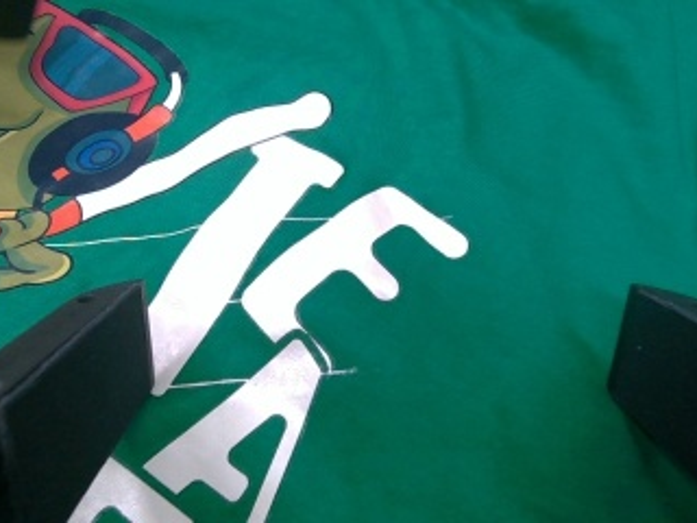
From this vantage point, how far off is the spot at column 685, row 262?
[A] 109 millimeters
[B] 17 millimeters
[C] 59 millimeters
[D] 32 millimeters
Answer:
A
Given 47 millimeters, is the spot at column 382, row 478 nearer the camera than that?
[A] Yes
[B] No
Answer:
B
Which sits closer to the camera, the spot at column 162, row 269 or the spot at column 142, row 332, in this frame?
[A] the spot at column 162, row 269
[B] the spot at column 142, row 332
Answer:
B
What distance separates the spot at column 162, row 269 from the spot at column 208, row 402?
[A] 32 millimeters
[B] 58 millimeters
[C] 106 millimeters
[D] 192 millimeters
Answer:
A
